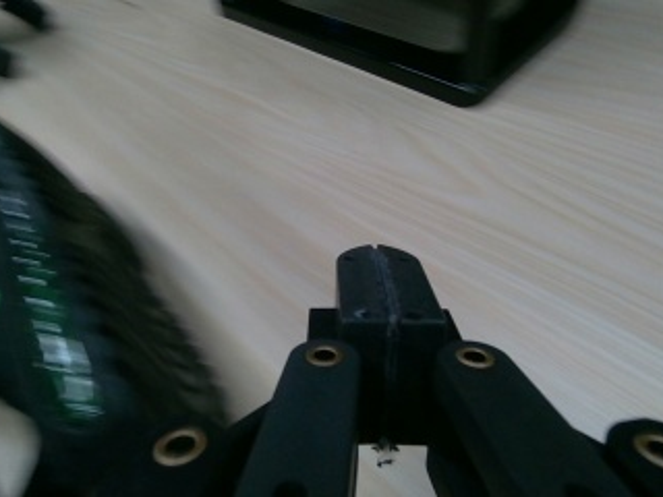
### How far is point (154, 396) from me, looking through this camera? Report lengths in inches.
4.4 inches

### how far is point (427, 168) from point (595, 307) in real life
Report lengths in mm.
106 millimetres

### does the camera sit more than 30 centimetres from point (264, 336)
no

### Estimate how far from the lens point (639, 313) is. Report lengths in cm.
17.8 centimetres

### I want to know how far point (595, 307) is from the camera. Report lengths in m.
0.182 metres

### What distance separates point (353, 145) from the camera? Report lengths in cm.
26.2 centimetres

